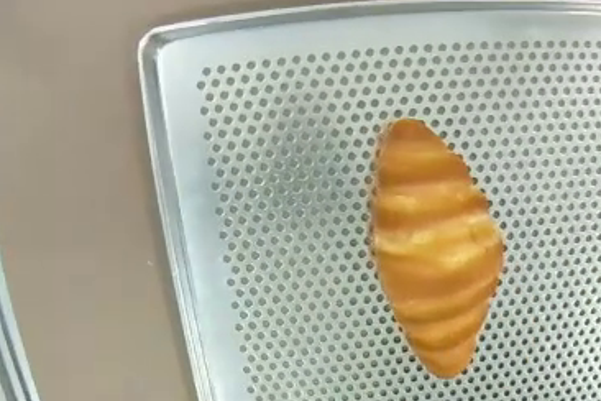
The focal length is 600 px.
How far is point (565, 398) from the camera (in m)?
0.385
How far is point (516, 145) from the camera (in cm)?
33.1
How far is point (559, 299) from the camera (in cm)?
36.2
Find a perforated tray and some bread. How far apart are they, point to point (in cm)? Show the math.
Perforated tray: at (268, 106), depth ≈ 30.9 cm
Bread: at (435, 234), depth ≈ 29.3 cm
Gap in the image plane ≈ 11.2 cm
Depth gap = 30.9 − 29.3 = 1.6 cm
Distance = √(gap in the image plane² + depth gap²) = √(11.2² + 1.6²) = 11.3 cm
